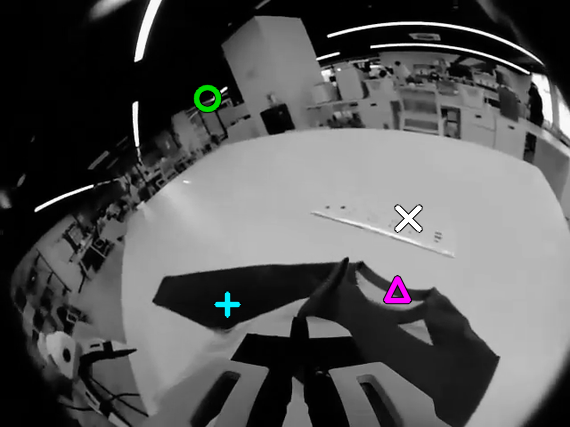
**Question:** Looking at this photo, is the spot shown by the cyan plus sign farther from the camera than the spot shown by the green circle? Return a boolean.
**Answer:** false

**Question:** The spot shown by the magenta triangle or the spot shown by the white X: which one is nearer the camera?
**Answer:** Should be the spot shown by the magenta triangle.

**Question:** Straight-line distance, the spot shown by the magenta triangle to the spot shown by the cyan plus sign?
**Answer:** Roughly 27.0 cm in a straight line.

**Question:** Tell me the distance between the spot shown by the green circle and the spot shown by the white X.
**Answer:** They're about 573.6 cm apart.

